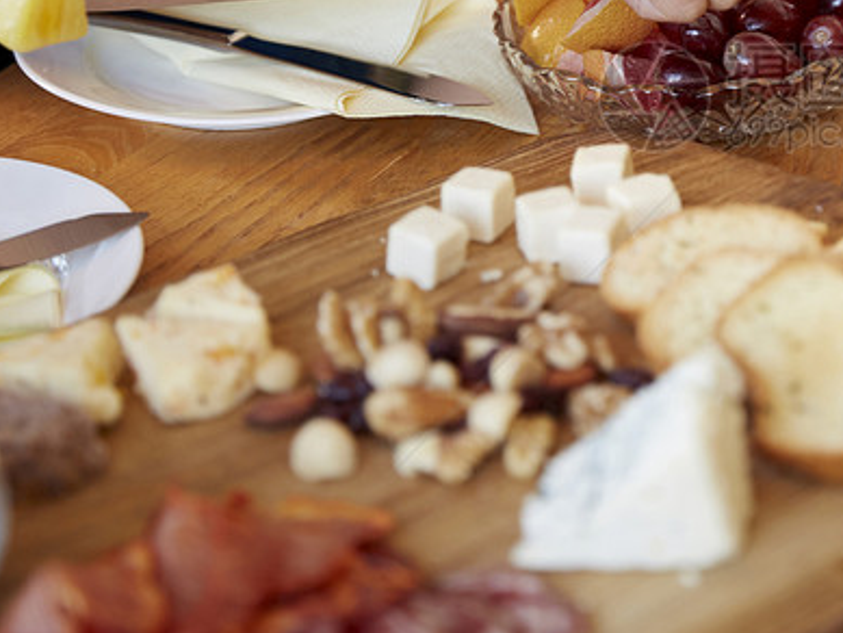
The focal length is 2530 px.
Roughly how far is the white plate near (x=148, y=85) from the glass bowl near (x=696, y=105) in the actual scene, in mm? About 253 mm apart.
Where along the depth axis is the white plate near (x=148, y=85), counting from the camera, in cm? Roughly 111.1 cm from the viewpoint.
